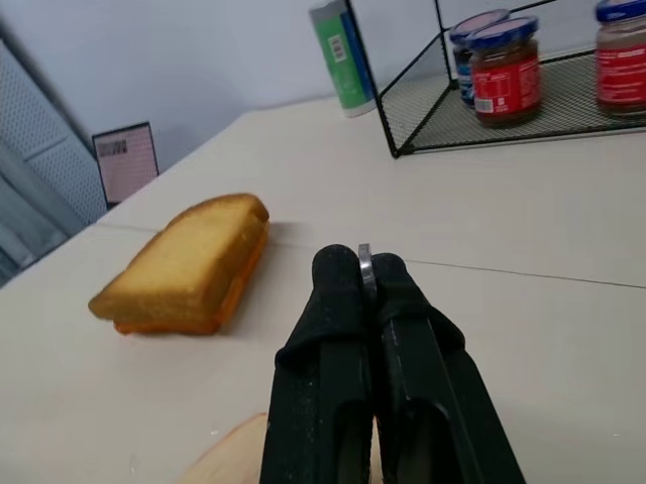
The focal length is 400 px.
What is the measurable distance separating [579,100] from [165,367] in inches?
16.21

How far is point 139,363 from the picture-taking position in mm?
292

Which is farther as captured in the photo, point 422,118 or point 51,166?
point 51,166

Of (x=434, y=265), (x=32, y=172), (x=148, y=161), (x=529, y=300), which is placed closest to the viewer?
(x=529, y=300)

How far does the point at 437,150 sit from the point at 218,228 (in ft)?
0.73

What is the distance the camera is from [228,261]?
288mm

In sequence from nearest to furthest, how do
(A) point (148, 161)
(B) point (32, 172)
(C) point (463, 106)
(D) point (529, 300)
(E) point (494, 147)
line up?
(D) point (529, 300)
(E) point (494, 147)
(C) point (463, 106)
(A) point (148, 161)
(B) point (32, 172)

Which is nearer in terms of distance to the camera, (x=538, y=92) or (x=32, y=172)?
(x=538, y=92)

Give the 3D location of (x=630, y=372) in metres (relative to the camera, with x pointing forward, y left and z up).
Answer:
(0.166, -0.131, -0.054)

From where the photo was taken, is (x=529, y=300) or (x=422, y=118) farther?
(x=422, y=118)

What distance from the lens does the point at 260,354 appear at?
253 mm

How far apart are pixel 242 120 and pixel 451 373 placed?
77.7cm

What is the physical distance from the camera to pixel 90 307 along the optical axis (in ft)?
0.98

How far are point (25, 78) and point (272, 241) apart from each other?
3.999ft

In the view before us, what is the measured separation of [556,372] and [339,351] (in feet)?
0.52

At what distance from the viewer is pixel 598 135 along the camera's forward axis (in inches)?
12.17

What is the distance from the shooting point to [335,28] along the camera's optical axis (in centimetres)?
50.0

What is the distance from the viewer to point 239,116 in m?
0.87

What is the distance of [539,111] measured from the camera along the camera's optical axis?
36.8 centimetres

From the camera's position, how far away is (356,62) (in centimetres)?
52.5

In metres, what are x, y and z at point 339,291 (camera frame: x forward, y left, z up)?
(0.075, -0.004, -0.009)

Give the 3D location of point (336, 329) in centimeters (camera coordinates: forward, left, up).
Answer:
(6.5, -0.3, -1.4)

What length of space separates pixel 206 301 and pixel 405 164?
0.769ft
